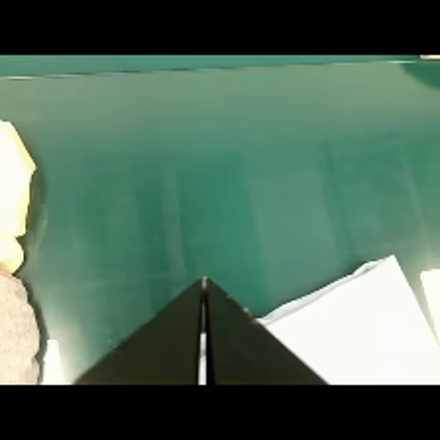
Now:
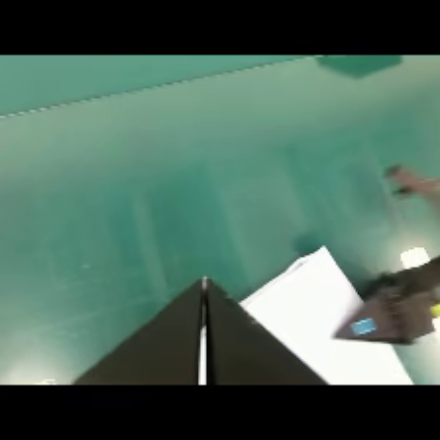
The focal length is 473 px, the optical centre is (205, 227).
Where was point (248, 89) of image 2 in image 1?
[335, 84]
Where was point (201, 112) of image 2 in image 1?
[285, 101]
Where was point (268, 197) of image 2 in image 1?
[342, 196]
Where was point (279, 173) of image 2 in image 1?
[356, 174]
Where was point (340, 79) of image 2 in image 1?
[429, 87]
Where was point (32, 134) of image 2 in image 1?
[119, 99]
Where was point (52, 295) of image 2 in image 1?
[122, 261]
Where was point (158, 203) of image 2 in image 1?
[233, 186]
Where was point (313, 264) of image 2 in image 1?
[380, 271]
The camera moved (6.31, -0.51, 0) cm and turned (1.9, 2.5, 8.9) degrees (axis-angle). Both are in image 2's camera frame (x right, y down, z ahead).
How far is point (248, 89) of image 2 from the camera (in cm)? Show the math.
Match in image 1: (335, 84)
Lens distortion: small
With the camera's turn undone = (335, 84) rotated by (-1.9, -2.5, -8.9) degrees = (290, 86)
Disparity in x = 290 − 248 = 42 px
Pixels from centre = 290 − 205 = 85 px
Depth = (focal length × move right − pixels from centre × move ahead) / disparity = (473 × 6.31 − 85 × 0) / 42 = (2984.63 − 0) / 42 = 2984.63 / 42 = 71.1 cm
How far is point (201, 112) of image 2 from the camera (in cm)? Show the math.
Match in image 1: (285, 101)
Lens distortion: small
With the camera's turn undone = (285, 101) rotated by (-1.9, -2.5, -8.9) degrees = (244, 109)
Disparity in x = 244 − 201 = 43 px
Pixels from centre = 244 − 205 = 39 px
Depth = (focal length × move right − pixels from centre × move ahead) / disparity = (473 × 6.31 − 39 × 0) / 43 = (2984.63 − 0) / 43 = 2984.63 / 43 = 69.4 cm
